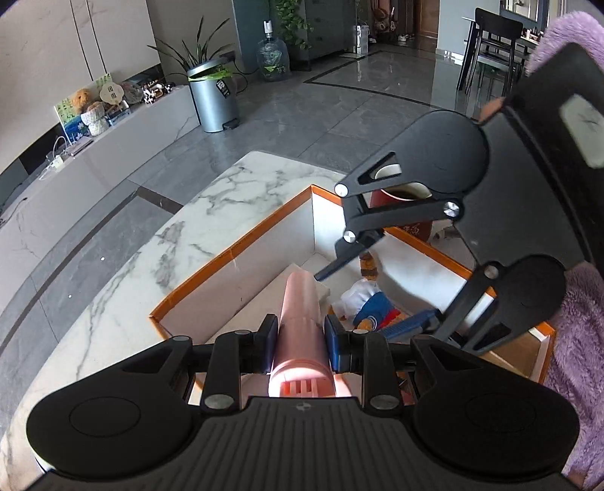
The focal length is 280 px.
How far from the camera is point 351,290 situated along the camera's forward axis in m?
0.268

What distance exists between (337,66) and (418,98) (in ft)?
3.549

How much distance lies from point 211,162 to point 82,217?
79.7cm

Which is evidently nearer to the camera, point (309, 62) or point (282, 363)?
point (282, 363)

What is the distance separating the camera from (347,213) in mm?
144

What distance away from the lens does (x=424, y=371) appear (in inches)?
2.75

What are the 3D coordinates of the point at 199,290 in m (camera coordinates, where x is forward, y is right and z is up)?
(0.233, -0.090, -0.034)

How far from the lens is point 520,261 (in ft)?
0.319

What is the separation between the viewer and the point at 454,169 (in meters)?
0.102

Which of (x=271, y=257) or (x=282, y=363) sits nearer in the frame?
(x=282, y=363)

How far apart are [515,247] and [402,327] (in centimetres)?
7.7

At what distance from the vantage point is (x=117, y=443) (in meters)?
0.039

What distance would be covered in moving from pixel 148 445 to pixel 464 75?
3005 mm

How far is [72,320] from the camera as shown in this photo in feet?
2.585

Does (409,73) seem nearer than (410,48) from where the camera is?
Yes

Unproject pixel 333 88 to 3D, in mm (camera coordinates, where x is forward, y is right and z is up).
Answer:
(1923, 246, 1273)

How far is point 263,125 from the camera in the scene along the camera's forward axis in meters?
1.558

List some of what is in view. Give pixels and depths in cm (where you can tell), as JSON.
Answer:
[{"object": "white marble table", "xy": [124, 298], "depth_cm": 34.5}, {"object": "purple fleece sleeve", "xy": [581, 339]}, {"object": "orange-rimmed box", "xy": [230, 252], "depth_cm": 24.3}, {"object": "red cup", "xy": [382, 199]}]
